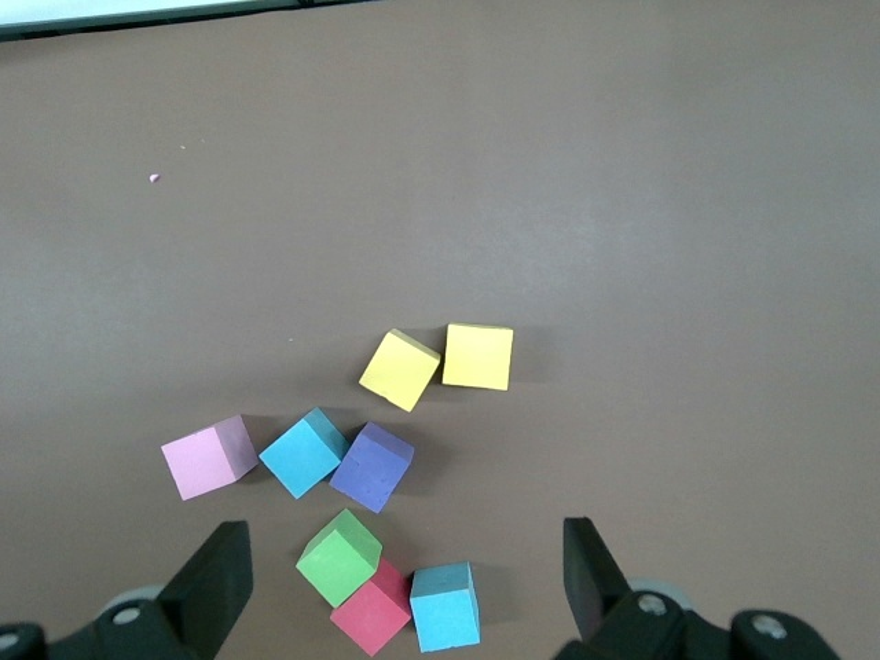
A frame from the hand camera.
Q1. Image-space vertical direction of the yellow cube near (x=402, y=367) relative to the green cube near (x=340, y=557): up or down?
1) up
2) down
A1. 1

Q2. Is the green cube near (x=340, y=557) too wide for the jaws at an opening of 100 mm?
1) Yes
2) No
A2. 2

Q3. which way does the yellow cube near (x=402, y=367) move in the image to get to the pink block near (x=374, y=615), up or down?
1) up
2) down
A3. 2

